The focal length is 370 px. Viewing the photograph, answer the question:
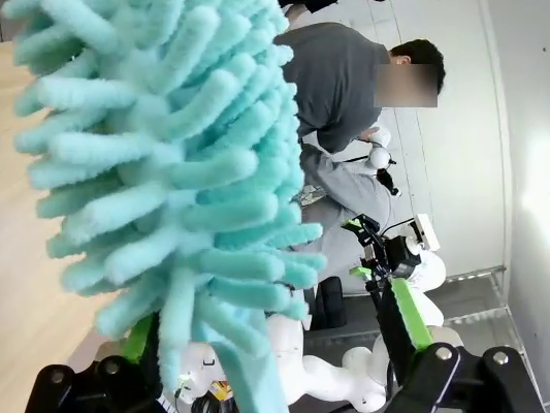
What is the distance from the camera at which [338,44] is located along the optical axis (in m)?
1.28

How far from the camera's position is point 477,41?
2.63 m

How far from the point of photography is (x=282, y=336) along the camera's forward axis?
2.989 feet

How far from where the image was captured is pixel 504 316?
3216 millimetres

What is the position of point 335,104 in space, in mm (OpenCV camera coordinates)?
(219, -366, 1305)

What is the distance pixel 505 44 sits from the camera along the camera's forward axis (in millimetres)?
2443

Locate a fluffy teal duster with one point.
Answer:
(163, 152)

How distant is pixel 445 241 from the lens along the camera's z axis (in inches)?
144.06

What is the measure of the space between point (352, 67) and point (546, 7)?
63.76 inches

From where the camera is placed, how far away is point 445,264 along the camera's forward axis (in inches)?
150.08

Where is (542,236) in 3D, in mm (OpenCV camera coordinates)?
(2197, 262, 2532)

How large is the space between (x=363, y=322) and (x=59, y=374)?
400.4 cm

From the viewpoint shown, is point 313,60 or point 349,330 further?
point 349,330

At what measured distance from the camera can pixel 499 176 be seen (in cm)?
314.4

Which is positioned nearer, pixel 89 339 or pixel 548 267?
pixel 89 339

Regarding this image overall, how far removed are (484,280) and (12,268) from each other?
4.40m

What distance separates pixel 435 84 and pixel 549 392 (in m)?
2.97

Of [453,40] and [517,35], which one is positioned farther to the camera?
[453,40]
